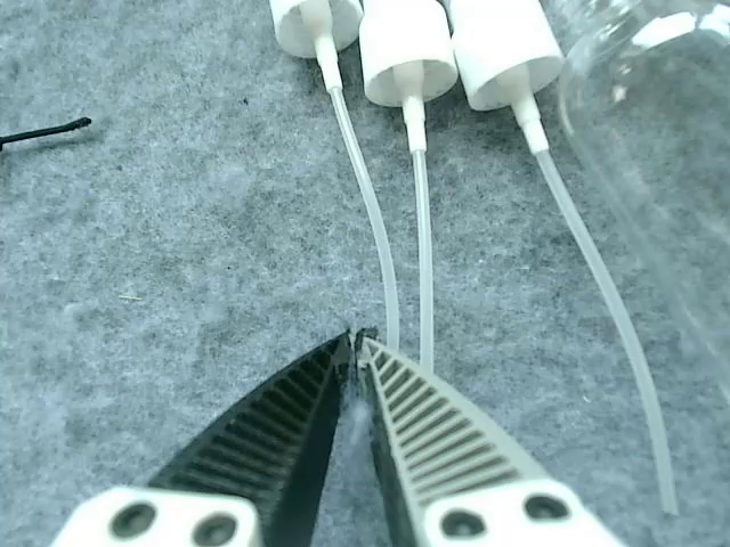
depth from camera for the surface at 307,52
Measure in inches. 5.5
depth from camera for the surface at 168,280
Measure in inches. 5.8
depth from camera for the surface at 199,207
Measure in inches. 5.8
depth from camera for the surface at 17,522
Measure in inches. 6.0
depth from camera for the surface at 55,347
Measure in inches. 6.1
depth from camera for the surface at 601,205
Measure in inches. 5.0
